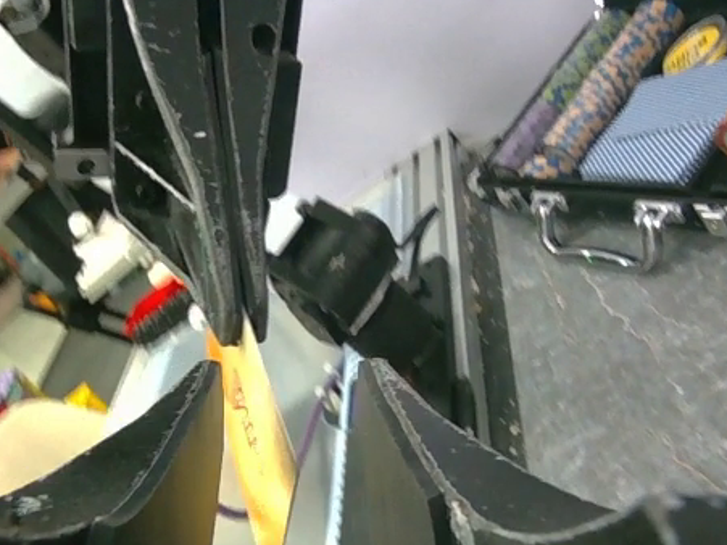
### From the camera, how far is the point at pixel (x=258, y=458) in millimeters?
172 millimetres

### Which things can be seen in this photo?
There are black gripper parts, a thin orange item, an open dark case holding patterned rolls and a striped item, a grey surface, and blurry red and white objects.

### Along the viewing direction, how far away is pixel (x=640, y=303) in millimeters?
455 millimetres

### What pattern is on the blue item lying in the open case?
It has thin blue and white stripes.

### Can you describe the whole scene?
A close-up, tilted view shows black mechanical gripper parts with a thin orange item between them. On the right, an open dark case with patterned contents sits on a grey, marbled-looking surface. The left side is blurry, with red, white and yellow objects in the background.

